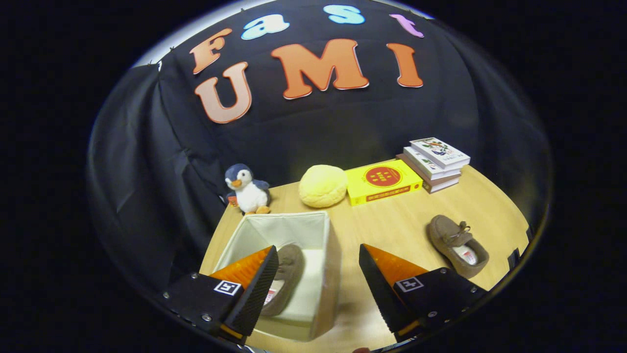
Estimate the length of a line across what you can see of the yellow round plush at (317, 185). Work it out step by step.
True span: about 15.0 cm
Opposite edges: (300, 183), (346, 190)
Span in the image = sqrt((346 - 300)^2 + (190 - 183)^2) = 47 px
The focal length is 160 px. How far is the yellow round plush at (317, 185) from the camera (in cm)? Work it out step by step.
Depth = focal length * true span / span in the image = 160 * 15.0 / 47 = 51.1 cm
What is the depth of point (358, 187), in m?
0.527
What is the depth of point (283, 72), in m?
0.490
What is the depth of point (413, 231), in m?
0.356
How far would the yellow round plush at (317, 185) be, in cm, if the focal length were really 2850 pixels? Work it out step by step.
Depth = focal length * true span / span in the image = 2850 * 15.0 / 47 = 909.6 cm
